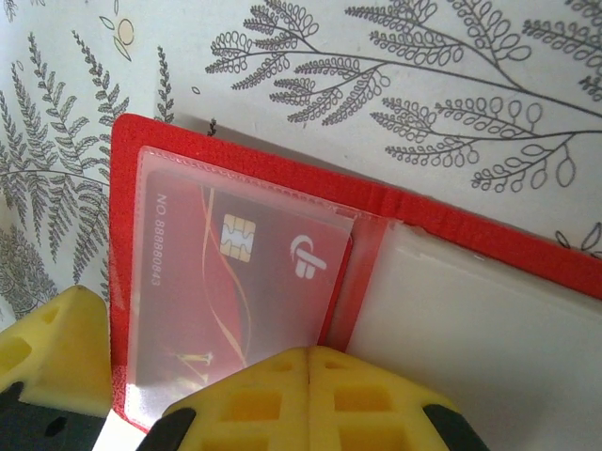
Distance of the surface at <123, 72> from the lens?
4.5in
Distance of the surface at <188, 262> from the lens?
3.9in
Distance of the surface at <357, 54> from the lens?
3.0in
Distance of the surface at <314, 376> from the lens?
2.9in
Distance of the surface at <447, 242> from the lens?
2.8in
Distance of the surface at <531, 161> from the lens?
2.6in
